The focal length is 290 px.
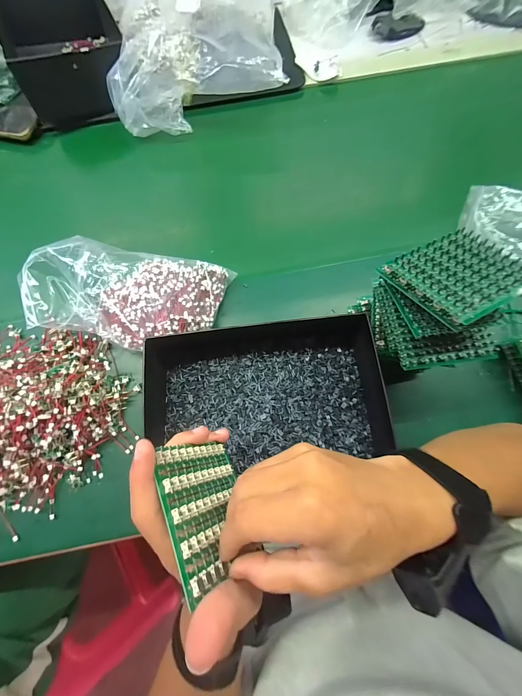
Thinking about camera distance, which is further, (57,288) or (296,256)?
(296,256)

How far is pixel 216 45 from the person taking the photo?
0.444 meters

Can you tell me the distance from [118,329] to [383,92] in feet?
2.620

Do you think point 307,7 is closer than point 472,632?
No

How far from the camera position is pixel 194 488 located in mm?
196

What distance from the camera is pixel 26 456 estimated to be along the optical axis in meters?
0.333

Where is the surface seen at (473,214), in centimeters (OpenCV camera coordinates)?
(29.7, -18.6, 40.0)

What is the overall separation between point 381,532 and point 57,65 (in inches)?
28.84

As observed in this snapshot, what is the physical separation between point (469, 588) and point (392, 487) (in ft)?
0.831

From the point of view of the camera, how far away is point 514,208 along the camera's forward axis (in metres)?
0.421

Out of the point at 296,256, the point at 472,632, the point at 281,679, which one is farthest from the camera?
the point at 296,256

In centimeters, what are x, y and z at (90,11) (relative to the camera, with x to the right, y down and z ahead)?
(-35.0, -69.0, 58.8)

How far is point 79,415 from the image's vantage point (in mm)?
334

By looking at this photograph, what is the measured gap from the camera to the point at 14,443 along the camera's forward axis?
329 millimetres

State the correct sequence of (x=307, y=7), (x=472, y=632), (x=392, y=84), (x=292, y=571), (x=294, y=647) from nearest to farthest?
(x=292, y=571) < (x=472, y=632) < (x=294, y=647) < (x=307, y=7) < (x=392, y=84)

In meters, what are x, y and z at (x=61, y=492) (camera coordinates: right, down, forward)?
(-0.236, 0.172, 0.339)

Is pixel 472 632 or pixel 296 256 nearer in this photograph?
pixel 472 632

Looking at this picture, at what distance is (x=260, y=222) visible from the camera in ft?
3.036

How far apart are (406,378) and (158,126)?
575 millimetres

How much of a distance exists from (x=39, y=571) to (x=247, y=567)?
1.796ft

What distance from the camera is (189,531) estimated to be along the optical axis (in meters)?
0.173

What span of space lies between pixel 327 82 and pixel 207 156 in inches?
16.45

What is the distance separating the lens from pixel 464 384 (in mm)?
366
